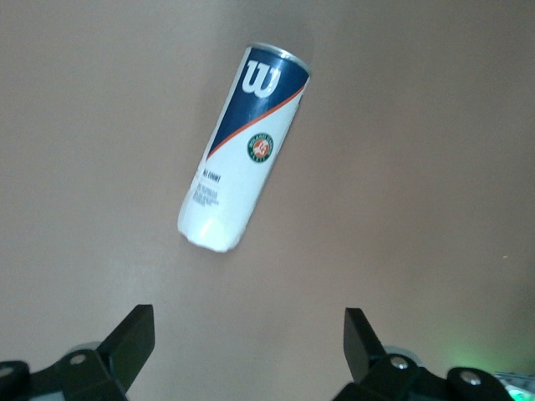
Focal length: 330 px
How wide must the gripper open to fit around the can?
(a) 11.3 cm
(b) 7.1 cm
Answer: (b) 7.1 cm
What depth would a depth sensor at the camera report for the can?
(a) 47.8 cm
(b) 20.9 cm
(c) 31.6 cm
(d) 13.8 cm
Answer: (c) 31.6 cm
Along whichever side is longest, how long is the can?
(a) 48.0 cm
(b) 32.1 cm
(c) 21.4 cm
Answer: (c) 21.4 cm
